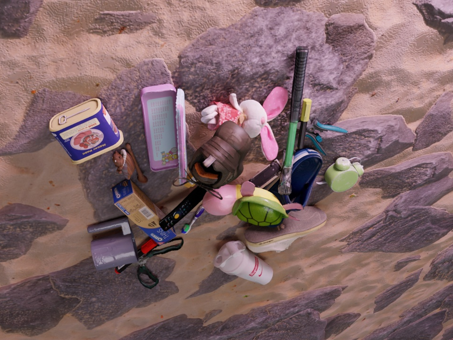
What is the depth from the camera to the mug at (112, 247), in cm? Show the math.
Edge pixels: (109, 220), (120, 267)
True size across the line of sight ≈ 12.2 cm
Apparent size = √((120 − 109)² + (267 − 220)²) = 48 px
Focal length ≈ 430 px
Depth = focal length × true size ÷ apparent size = 430 × 12.2 ÷ 48 = 109.3 cm
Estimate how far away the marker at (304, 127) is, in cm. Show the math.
Edge pixels: (308, 98), (299, 149)
True size across the line of sight ≈ 11.9 cm
Apparent size = √((308 − 299)² + (149 − 98)²) = 52 px
Depth = focal length × true size ÷ apparent size = 430 × 11.9 ÷ 52 = 98.4 cm
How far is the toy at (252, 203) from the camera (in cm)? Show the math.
Edge pixels: (204, 196), (292, 217)
True size across the line of sight ≈ 21.8 cm
Apparent size = √((292 − 204)² + (217 − 196)²) = 90 px
Depth = focal length × true size ÷ apparent size = 430 × 21.8 ÷ 90 = 104.2 cm
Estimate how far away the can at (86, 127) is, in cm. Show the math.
Edge pixels: (69, 108), (101, 154)
True size across the line of sight ≈ 11.1 cm
Apparent size = √((101 − 69)² + (154 − 108)²) = 56 px
Depth = focal length × true size ÷ apparent size = 430 × 11.1 ÷ 56 = 85.2 cm
